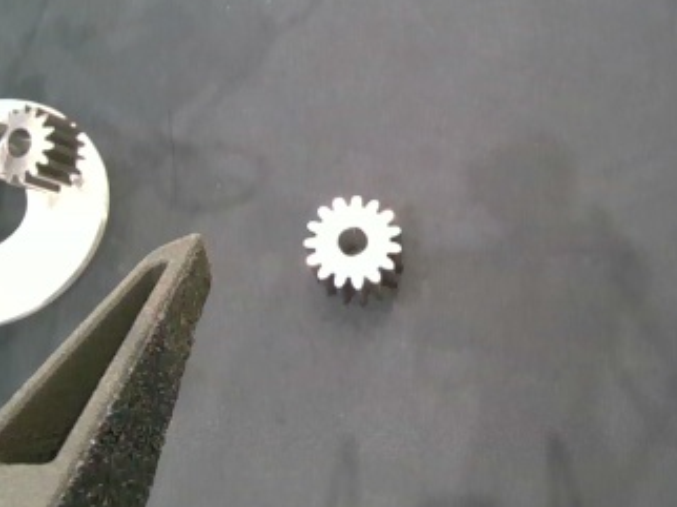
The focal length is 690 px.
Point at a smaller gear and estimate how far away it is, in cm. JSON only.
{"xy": [43, 142], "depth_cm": 36.4}
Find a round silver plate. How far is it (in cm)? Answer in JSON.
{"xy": [32, 266], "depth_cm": 37.7}
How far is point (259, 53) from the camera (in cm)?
41.9
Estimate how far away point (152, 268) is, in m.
0.110
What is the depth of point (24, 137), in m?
0.367
